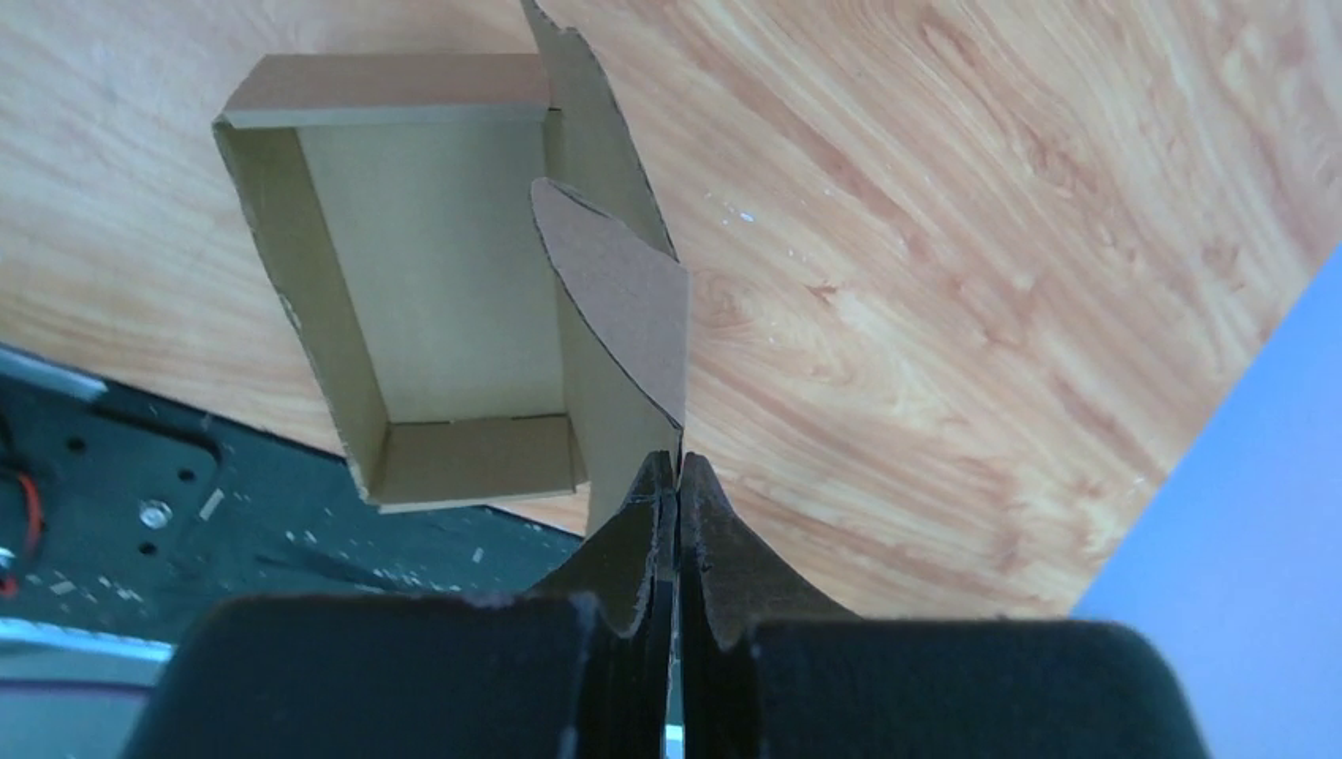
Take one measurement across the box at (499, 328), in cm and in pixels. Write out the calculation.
Actual size ≈ 19.8 cm
Endpoints: (388, 56), (566, 492)
Size in pixels = √((566 - 388)² + (492 - 56)²) = 471 px
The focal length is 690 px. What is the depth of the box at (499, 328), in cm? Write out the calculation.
Depth = focal length × actual size / size in pixels = 690 × 19.8 / 471 = 29.0 cm
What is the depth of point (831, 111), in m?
0.380
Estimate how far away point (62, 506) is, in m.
0.290
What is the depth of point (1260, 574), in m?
0.648
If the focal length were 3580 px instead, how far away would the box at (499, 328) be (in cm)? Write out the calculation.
Depth = focal length × actual size / size in pixels = 3580 × 19.8 / 471 = 150.5 cm
